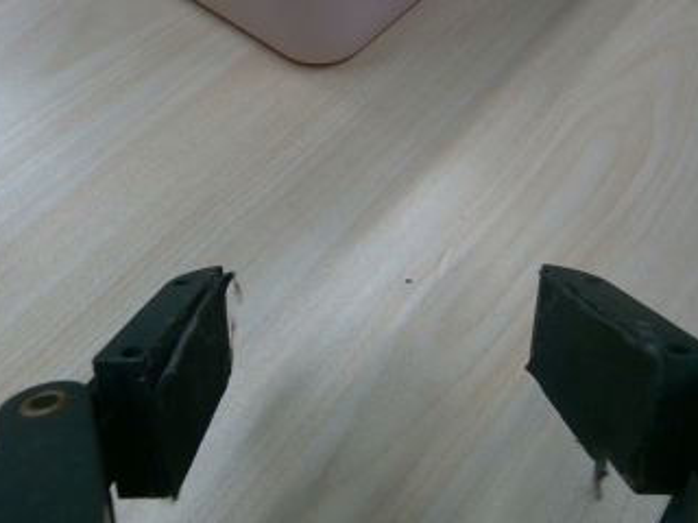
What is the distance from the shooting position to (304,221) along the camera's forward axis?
5.92 inches

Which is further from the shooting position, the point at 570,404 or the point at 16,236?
the point at 16,236

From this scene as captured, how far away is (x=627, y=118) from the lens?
0.17 meters

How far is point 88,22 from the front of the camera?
193 millimetres

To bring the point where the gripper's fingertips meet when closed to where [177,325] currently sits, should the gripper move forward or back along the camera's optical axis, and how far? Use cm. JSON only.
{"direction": "back", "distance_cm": 3.7}

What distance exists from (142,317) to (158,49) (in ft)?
0.49

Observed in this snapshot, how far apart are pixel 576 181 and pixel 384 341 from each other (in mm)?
85

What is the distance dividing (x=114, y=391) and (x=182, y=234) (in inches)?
3.53

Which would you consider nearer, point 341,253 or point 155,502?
point 155,502

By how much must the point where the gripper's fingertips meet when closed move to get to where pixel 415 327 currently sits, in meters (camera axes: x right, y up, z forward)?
(0.010, -0.011, 0.021)

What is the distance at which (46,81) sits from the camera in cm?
17.8

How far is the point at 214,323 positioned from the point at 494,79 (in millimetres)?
144

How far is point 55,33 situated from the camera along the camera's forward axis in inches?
7.47

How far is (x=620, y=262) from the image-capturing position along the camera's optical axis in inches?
5.66

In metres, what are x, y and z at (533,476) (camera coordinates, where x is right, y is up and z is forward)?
(0.046, -0.053, 0.117)

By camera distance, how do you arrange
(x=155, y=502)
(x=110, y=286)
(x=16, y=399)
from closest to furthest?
(x=16, y=399) < (x=155, y=502) < (x=110, y=286)

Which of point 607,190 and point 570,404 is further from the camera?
point 607,190

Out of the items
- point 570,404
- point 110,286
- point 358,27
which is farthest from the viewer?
point 358,27

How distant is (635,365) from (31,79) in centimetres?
21.4

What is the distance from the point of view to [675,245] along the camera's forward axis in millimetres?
146

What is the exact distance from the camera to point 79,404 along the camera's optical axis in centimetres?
6.3

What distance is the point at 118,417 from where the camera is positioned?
65 mm

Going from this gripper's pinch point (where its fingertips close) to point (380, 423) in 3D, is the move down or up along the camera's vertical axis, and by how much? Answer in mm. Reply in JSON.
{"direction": "down", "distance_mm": 35}

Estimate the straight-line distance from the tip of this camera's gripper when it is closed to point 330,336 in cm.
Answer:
2.8

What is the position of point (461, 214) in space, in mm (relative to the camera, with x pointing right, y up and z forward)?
(36, 15, 151)

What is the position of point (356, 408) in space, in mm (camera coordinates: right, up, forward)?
(2, -39, 125)

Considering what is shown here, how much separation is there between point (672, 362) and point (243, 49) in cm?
17.7
